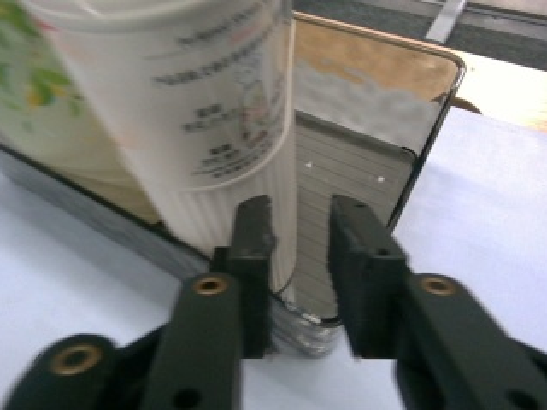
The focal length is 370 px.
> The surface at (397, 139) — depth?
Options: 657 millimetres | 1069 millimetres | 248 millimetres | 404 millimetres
248 millimetres
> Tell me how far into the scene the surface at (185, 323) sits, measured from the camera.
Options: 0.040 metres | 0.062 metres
0.062 metres
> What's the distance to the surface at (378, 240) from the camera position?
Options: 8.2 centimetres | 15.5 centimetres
8.2 centimetres
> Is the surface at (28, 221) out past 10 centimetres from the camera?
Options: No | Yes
Yes
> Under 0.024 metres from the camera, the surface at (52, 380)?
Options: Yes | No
No
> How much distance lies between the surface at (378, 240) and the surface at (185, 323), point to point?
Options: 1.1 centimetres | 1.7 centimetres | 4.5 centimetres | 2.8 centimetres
4.5 centimetres
